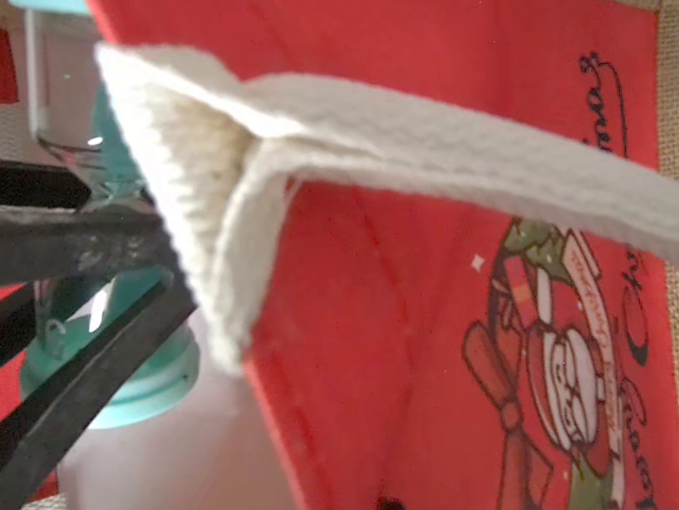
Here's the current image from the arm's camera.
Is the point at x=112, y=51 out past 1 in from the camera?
Yes.
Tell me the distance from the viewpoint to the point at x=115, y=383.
Maybe 13.2 cm.
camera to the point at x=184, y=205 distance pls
Its depth is about 6.3 cm.
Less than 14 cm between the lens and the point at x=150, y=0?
Yes.
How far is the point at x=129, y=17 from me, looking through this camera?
Close to 7.1 cm.
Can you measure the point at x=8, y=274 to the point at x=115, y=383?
~3.1 cm
